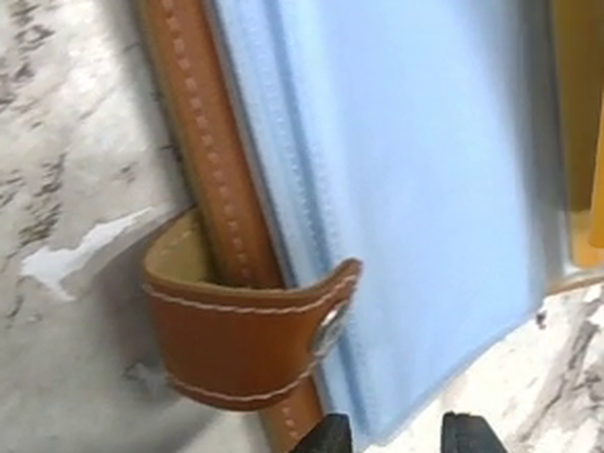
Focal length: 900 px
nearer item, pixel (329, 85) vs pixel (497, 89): pixel (329, 85)
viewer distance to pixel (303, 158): 5.8 in
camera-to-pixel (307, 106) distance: 5.6 in
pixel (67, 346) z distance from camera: 5.5 in
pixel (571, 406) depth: 9.7 in
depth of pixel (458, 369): 7.3 in
